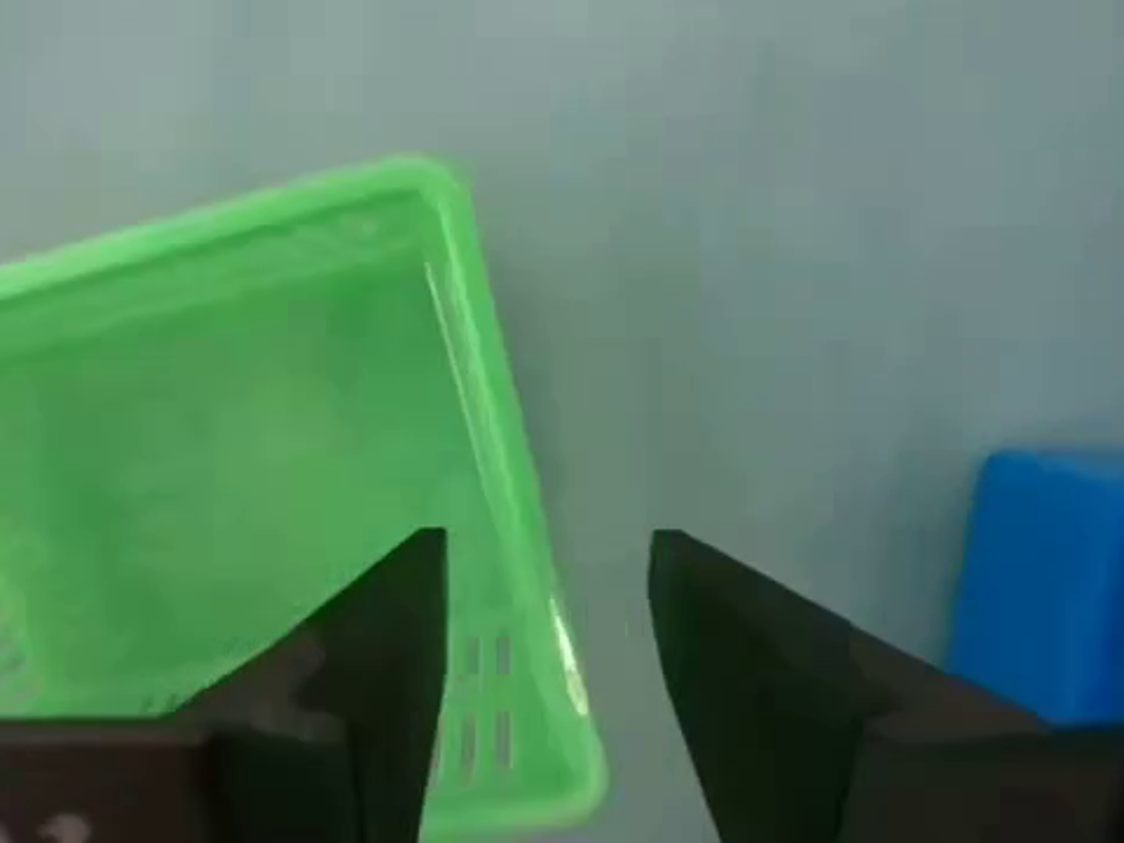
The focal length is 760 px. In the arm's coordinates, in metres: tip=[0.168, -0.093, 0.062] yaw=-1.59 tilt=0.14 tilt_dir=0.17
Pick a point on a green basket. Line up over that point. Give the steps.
Green basket: pixel (83, 455)
Where the gripper would land: (534, 444)
Error right in the image ≈ -0.109 m
Error up in the image ≈ -0.002 m
Image right, in the arm's axes = (cos(yaw), sin(yaw)) = (cos(-1.59), sin(-1.59)) = (-0.019, -1.000)
Image up, in the arm's axes = (-sin(yaw), cos(yaw)) = (1.000, -0.019)
Move = error right * image right + error up * image up = -0.109 * (-0.019, -1.000) + (-0.002) * (1.000, -0.019) = (0.000, 0.109) m
Goal = tip + move = (0.168, -0.093) + (0.000, 0.109) = (0.168, 0.016) m
Distance to move = sqrt(0.000^2 + 0.109^2) = 0.109 m
Lined up already (within 0.02 m)? 0.109 >= 0.02, so no
